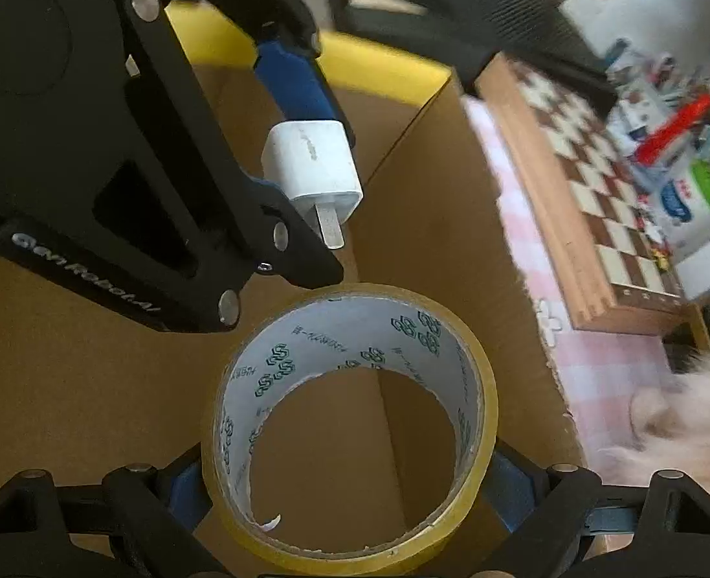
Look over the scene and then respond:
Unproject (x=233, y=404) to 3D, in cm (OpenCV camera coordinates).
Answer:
(-3.1, 2.9, 11.9)

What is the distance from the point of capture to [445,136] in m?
0.20

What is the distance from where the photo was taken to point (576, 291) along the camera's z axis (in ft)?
1.11

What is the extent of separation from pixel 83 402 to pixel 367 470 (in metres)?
0.14

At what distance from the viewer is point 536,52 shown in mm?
474

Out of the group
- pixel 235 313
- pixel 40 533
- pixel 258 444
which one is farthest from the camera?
pixel 258 444

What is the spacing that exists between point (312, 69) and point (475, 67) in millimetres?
385

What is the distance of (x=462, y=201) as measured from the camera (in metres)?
0.19

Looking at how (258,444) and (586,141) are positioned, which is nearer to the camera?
(258,444)

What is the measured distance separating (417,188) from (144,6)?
16.8 centimetres

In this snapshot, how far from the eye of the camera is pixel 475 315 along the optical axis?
7.04 inches

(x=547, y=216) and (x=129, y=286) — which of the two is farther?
(x=547, y=216)

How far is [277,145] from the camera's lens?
146 millimetres

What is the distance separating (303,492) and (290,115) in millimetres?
157

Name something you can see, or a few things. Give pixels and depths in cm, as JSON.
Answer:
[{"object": "yellow tape roll", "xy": [352, 442], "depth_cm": 22.4}]

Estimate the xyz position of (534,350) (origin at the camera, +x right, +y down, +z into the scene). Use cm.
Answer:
(6.0, 2.0, 15.2)

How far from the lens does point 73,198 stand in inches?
2.27

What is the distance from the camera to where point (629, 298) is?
31.9 cm
